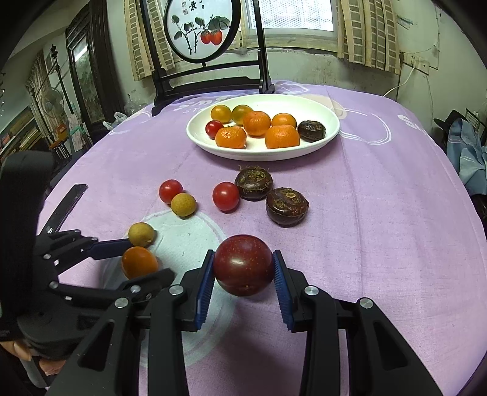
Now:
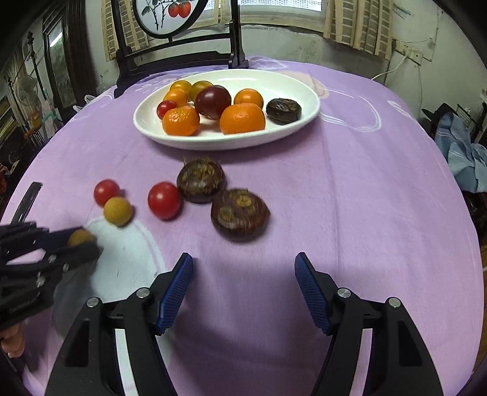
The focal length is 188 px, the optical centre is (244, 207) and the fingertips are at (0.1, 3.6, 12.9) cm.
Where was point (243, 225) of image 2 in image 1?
[291, 211]
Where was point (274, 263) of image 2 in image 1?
[313, 240]
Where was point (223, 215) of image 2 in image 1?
[277, 204]
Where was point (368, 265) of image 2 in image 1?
[383, 242]
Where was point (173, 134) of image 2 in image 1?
[226, 147]
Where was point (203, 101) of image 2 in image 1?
[249, 122]
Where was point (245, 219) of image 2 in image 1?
[293, 207]
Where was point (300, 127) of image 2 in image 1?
[325, 143]
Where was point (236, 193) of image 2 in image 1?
[284, 190]
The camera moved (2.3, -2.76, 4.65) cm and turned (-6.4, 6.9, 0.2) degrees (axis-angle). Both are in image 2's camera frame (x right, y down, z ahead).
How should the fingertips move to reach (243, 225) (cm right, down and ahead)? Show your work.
Same point in image 1: (291, 211)
Lens distortion: small
Without the rotation = (291, 211) rotated by (6.4, -6.9, -0.2) degrees = (268, 190)
Shift in y = 190 - 225 = -35 px
Pixels from centre = 190 - 207 = -17 px
Depth = (focal length * move down - pixels from centre * move ahead) / shift = (188 * (-2.76) - (-17) * 4.65) / (-35) = (-518.88 - (-79.05)) / (-35) = -439.83 / (-35) = 12.6 cm
Right of the camera = (x - centre x) * depth / focal length = (243 - 244) * 12.6 / 188 = -0.1 cm
Down from the camera = (y - centre y) * depth / focal length = (225 - 207) * 12.6 / 188 = 1.2 cm
From the fingertips = (right, down, depth) - fingertips = (-0.1, 1.2, 12.6) - (0.1, 3.6, 12.9) = (-0.2, -2.4, -0.3) cm
Between the fingers? no
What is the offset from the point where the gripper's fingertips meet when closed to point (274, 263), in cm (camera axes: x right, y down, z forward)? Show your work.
Same point in image 1: (313, 240)
Lens distortion: small
Without the rotation = (313, 240) rotated by (6.4, -6.9, -0.2) degrees = (288, 218)
Shift in y = 218 - 263 = -45 px
Pixels from centre = 218 - 207 = 11 px
Depth = (focal length * move down - pixels from centre * move ahead) / shift = (188 * (-2.76) - 11 * 4.65) / (-45) = (-518.88 - 51.15) / (-45) = -570.03 / (-45) = 12.7 cm
Right of the camera = (x - centre x) * depth / focal length = (274 - 244) * 12.7 / 188 = 2.0 cm
Down from the camera = (y - centre y) * depth / focal length = (263 - 207) * 12.7 / 188 = 3.8 cm
From the fingertips = (right, down, depth) - fingertips = (2.0, 3.8, 12.7) - (0.1, 3.6, 12.9) = (1.9, 0.2, -0.2) cm
Between the fingers? maybe
